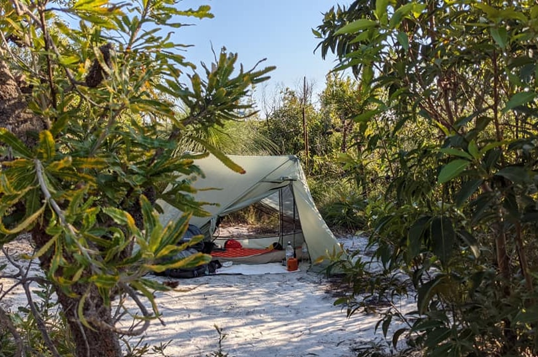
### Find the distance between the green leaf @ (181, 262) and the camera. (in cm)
163.1 cm

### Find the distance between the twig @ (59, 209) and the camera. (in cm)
166.2 cm

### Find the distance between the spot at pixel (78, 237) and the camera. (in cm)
167.5 cm

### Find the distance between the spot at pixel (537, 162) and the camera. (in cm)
232.6 cm

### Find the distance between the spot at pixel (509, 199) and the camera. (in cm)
223.0 cm

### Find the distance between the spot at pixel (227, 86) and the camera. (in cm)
200.5 cm

